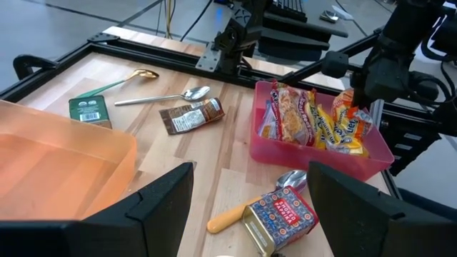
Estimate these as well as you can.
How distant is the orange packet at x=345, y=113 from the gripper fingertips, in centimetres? 38.6 centimetres
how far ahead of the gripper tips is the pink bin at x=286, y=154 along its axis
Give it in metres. 0.272 metres
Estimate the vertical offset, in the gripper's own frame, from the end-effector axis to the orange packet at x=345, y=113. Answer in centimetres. 6.3 centimetres down
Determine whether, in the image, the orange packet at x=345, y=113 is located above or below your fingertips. above
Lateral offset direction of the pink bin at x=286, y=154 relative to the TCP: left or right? right
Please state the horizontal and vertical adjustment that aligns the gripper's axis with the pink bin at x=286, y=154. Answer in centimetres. 8.7 centimetres right; 12.3 centimetres down
